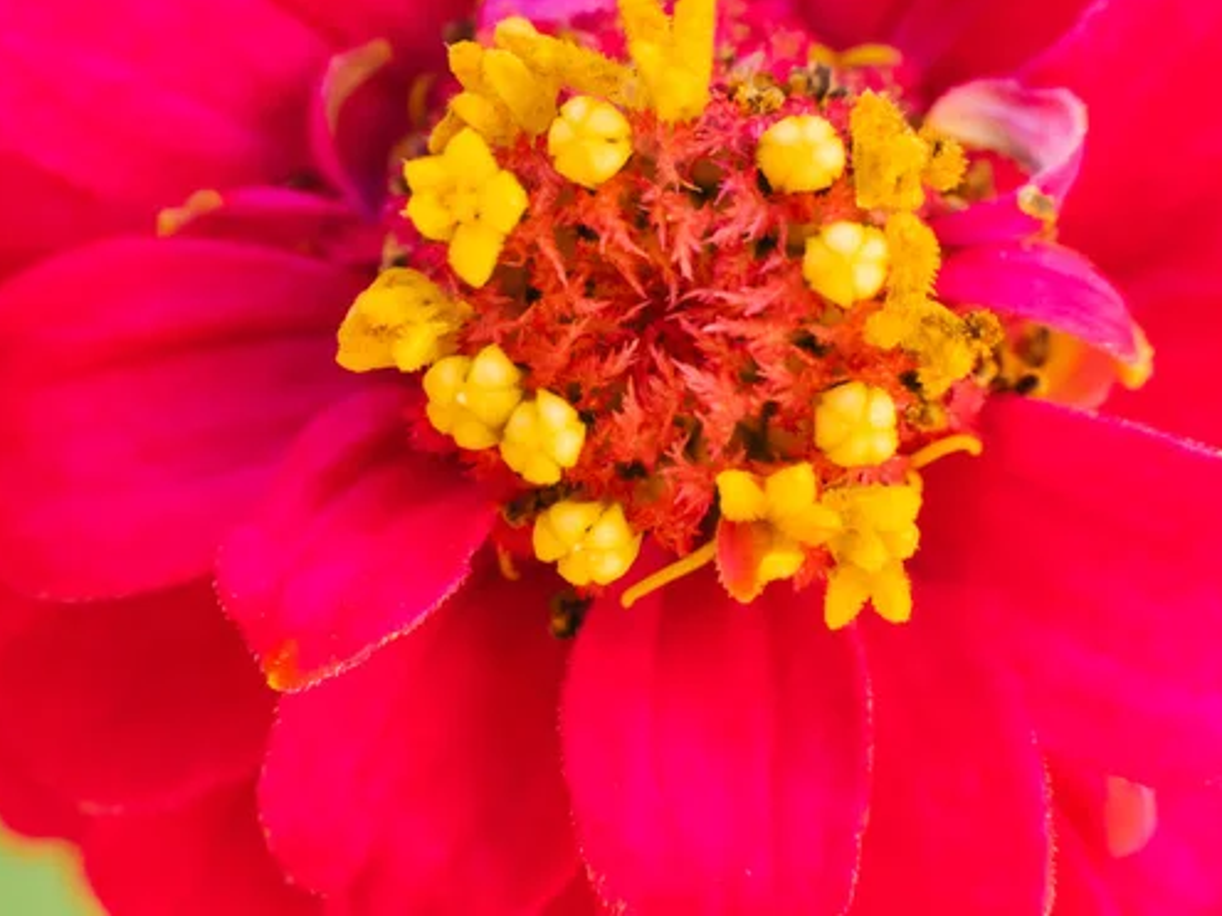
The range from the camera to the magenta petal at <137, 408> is 92 mm.
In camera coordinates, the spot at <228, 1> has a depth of 95 mm.
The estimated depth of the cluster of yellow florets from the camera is 85 mm.
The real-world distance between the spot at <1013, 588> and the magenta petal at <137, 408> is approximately 31 mm.
